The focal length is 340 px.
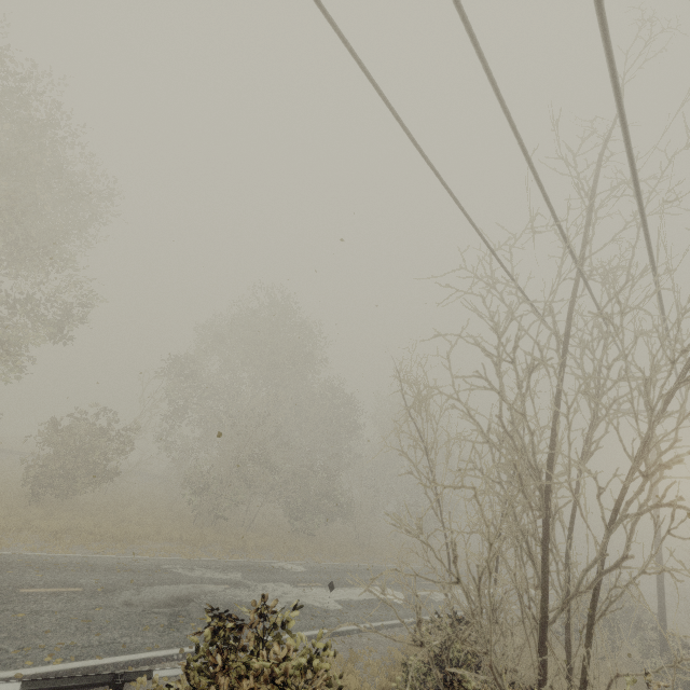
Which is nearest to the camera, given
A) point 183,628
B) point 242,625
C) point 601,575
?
point 242,625

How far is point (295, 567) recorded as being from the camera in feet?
60.4

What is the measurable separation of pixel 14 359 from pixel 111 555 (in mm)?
9198

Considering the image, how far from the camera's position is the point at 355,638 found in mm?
12297

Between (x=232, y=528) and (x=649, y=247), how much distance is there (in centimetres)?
2608

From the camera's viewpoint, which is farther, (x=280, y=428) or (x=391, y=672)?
(x=280, y=428)

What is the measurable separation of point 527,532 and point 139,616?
1071 centimetres

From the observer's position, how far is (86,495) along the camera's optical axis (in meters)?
23.3

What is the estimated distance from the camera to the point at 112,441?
20344 mm

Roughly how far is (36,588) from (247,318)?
21.6m

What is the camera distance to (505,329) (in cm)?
846

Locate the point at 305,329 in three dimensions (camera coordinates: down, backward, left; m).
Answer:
(-1.36, -30.09, 3.43)

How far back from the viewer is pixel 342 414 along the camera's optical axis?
102ft

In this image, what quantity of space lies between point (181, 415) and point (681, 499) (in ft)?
92.5

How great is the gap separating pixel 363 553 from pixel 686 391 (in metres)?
26.0

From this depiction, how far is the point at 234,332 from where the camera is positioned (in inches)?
1144

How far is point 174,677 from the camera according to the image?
805cm

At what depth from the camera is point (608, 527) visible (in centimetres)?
612

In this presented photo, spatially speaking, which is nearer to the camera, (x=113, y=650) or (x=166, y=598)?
(x=113, y=650)

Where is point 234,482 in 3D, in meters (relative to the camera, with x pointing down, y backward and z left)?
(9.65, -24.22, 7.76)

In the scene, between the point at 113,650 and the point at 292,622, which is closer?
the point at 292,622

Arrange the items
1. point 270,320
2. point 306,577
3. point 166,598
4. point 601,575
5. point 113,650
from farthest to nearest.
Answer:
point 270,320 > point 306,577 > point 166,598 > point 113,650 > point 601,575

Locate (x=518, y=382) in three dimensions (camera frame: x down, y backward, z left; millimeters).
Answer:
(796, -7387, -3705)
